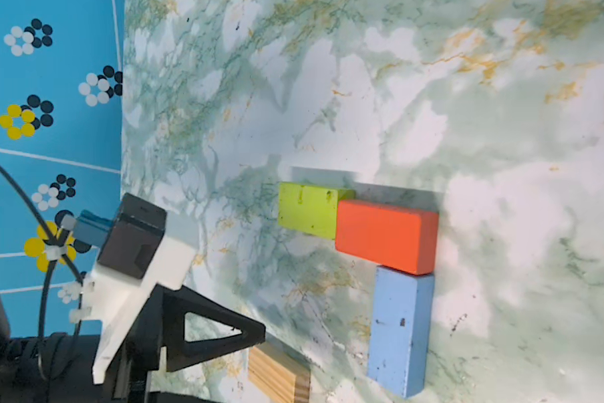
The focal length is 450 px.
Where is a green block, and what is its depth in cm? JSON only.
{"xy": [308, 204], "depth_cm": 27.7}
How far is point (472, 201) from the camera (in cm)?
20.8
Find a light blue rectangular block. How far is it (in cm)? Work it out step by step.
Location: (401, 293)
Endpoints: (393, 392), (405, 273)
Span in the image = sqrt((405 - 393)^2 + (392 - 273)^2) = 120 px
True span ≈ 5.7 cm
Distance = focal length * true span / span in the image = 450 * 5.7 / 120 = 21.4 cm
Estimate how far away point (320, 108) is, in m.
0.289
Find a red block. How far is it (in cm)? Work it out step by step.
Location: (388, 234)
Endpoints: (337, 229), (436, 245)
Span in the image = sqrt((436 - 337)^2 + (245 - 229)^2) = 100 px
True span ≈ 5.4 cm
Distance = focal length * true span / span in the image = 450 * 5.4 / 100 = 24.3 cm
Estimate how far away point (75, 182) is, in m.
0.674
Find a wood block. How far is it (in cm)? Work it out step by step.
Location: (276, 374)
Endpoints: (250, 349), (308, 399)
Span in the image = sqrt((308 - 250)^2 + (399 - 349)^2) = 77 px
True span ≈ 5.5 cm
Distance = focal length * true span / span in the image = 450 * 5.5 / 77 = 32.1 cm
